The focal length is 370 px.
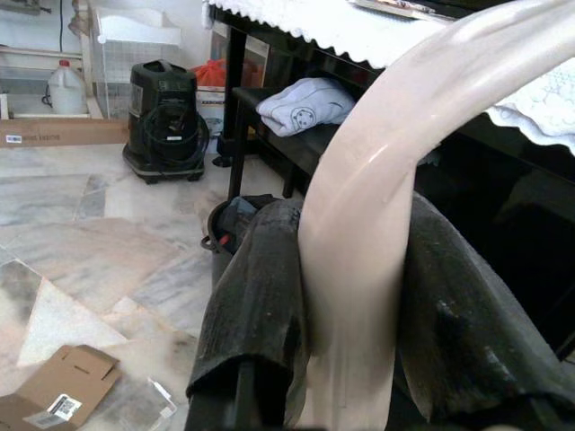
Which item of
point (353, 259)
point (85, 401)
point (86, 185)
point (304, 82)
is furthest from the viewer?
point (86, 185)

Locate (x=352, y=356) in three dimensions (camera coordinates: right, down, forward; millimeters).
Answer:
(13, 30, 74)

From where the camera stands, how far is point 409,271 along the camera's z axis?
0.066 metres

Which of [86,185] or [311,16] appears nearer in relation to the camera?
[311,16]

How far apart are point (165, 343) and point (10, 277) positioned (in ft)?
1.457

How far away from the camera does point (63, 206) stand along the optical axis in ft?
3.838

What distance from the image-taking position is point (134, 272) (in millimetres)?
1004

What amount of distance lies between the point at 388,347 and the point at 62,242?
3.874ft

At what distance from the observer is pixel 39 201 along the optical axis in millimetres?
1169

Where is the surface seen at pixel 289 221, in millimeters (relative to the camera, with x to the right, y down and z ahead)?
(0, 2, 72)

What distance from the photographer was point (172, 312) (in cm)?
92.5

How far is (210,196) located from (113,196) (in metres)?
0.335

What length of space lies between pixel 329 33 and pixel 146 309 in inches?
32.17

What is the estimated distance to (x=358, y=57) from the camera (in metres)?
0.817

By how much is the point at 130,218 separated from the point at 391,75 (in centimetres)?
124.4

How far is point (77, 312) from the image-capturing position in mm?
876

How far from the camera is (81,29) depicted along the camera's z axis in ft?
5.189

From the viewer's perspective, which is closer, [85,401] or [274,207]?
[274,207]

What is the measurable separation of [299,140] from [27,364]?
0.770 m

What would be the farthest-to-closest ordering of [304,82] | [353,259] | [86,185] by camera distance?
[86,185] > [304,82] > [353,259]

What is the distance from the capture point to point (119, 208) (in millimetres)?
1214

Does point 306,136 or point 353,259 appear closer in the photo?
point 353,259

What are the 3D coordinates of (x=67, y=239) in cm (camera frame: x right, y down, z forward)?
(-64.6, 8.7, 105.6)
